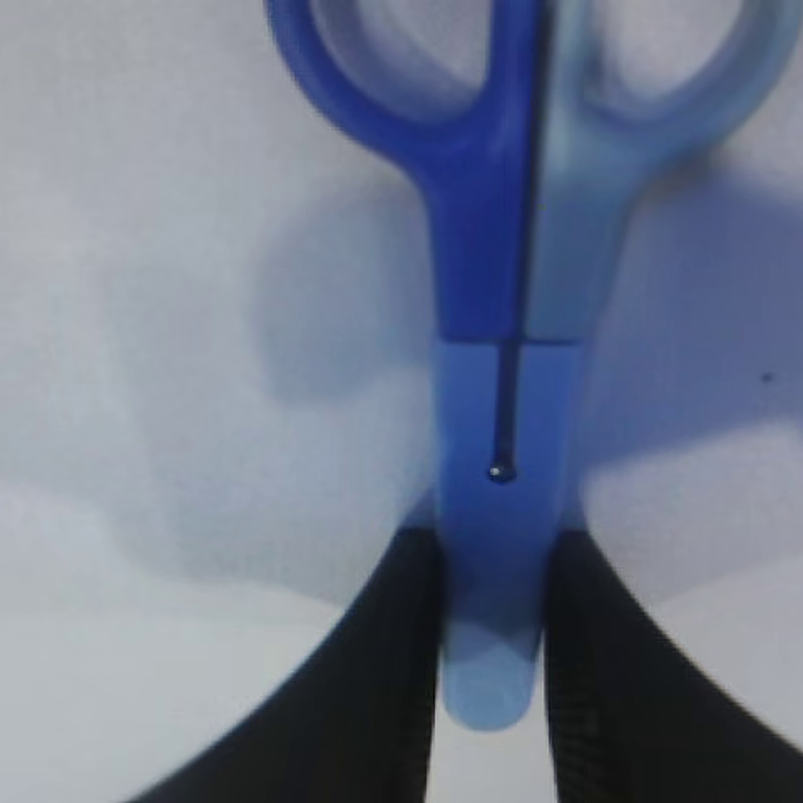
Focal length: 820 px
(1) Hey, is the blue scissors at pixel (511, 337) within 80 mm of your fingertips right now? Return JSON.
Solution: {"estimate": true}
